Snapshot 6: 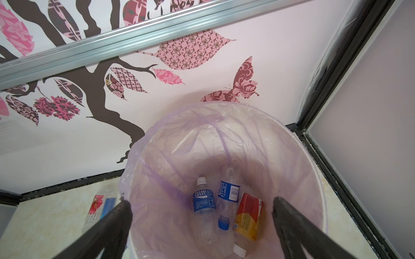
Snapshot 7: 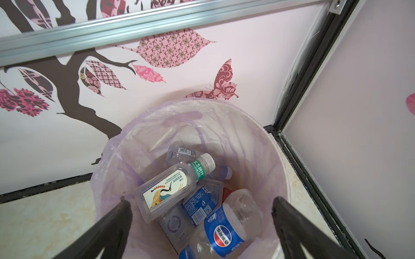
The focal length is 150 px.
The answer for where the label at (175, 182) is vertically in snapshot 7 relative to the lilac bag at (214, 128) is down.
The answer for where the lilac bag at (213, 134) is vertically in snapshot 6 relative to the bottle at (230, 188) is up.
